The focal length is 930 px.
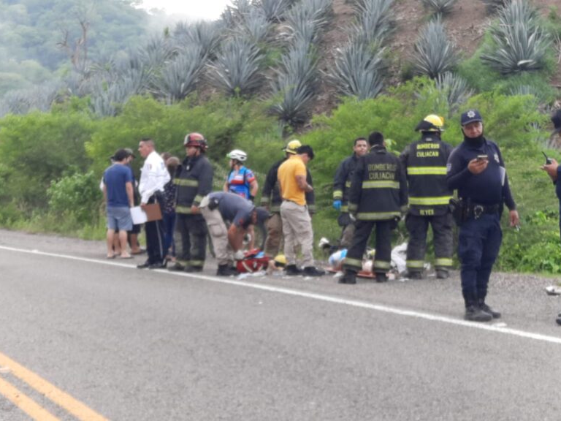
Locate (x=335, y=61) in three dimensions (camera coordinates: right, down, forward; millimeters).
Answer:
(1584, -4291, 26821)

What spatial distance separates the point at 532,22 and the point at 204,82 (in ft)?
34.8

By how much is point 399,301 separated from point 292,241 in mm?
3452

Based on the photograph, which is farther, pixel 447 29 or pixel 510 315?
pixel 447 29

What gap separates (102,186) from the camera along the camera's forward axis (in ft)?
54.2

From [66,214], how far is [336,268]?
1299 centimetres

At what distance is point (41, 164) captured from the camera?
88.1 ft

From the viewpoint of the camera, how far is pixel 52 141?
26.3 m

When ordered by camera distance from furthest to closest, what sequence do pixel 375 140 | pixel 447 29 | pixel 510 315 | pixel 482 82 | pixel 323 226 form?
pixel 447 29 → pixel 482 82 → pixel 323 226 → pixel 375 140 → pixel 510 315

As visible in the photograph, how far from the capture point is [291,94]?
25943 mm

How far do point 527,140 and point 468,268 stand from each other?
7157mm

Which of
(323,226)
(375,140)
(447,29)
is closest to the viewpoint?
(375,140)

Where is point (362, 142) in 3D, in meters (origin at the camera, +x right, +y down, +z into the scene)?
(1.12, -0.93, 12.66)

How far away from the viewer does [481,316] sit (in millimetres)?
8271

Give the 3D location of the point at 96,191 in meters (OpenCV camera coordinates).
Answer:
(-4.62, -0.49, 23.72)

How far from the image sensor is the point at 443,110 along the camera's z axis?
1598cm

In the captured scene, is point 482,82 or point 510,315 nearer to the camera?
point 510,315

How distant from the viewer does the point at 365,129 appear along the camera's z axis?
593 inches

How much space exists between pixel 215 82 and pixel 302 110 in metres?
3.92

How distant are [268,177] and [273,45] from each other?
1780 cm

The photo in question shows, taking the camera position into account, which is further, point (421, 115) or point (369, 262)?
point (421, 115)

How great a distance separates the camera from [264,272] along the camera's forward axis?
42.4 feet

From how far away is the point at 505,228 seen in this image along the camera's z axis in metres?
13.4
